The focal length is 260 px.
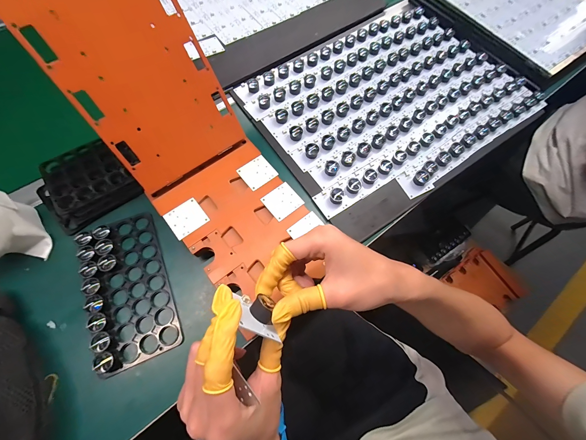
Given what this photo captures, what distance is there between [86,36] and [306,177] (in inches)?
12.11

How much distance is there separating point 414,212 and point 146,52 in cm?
88.1

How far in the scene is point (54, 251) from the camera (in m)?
0.362

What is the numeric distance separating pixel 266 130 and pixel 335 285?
32.7 cm

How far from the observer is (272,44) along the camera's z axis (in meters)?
0.523

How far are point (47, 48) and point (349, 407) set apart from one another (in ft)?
1.987

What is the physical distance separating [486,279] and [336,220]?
784mm

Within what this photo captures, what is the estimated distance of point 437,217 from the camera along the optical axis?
91.3 centimetres

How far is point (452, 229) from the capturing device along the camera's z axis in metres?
0.930

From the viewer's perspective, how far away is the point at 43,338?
31.3cm

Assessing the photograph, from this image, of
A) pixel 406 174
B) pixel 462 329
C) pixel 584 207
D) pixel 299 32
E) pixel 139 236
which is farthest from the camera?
pixel 584 207

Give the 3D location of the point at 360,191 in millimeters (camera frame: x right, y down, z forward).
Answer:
(108, -45, 409)

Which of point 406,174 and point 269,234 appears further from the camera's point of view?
point 406,174

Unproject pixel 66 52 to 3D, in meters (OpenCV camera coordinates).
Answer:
(-0.233, -0.172, 0.263)

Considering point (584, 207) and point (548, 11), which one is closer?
point (548, 11)

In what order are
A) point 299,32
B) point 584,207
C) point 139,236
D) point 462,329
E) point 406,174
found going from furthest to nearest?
point 584,207 > point 299,32 > point 406,174 > point 139,236 > point 462,329

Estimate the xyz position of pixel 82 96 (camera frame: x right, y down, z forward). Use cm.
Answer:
(-23.1, -13.5, 28.1)

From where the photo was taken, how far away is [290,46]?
52.0cm

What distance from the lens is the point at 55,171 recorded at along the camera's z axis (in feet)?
1.237

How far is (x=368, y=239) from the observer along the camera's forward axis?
392mm

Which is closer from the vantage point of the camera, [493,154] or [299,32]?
[299,32]

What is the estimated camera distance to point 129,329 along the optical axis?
325 millimetres

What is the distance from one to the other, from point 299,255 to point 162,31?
0.304 meters
